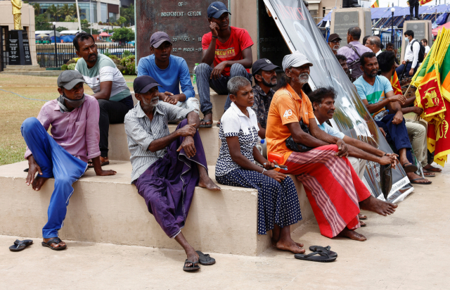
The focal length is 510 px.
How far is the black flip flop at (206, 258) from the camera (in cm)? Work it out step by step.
Edge pixels: (196, 252), (214, 258)
Real size ≈ 15.4 cm
Size in the image = √((214 - 196)² + (258 - 252)²) = 19 px
Distance = focal length · real size / size in the image = 510 · 15.4 / 19 = 413.4 cm
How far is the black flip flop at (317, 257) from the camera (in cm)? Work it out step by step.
Edge pixels: (295, 254), (336, 258)
Real size ≈ 32.4 cm
Size in the image = √((336 - 295)² + (258 - 254)²) = 41 px
Distance = focal length · real size / size in the image = 510 · 32.4 / 41 = 403.0 cm
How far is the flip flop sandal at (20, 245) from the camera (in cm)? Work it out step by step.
Edge pixels: (9, 248), (32, 240)
Real size ≈ 21.4 cm
Size in the image = √((32 - 9)² + (248 - 240)²) = 24 px
Distance = focal length · real size / size in the image = 510 · 21.4 / 24 = 454.8 cm
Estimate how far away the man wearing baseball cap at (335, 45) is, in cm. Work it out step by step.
Edge pixels: (338, 34), (333, 52)
Real size ≈ 32.2 cm
Size in the image = √((338 - 333)² + (52 - 34)²) = 19 px
Distance = focal length · real size / size in the image = 510 · 32.2 / 19 = 864.3 cm
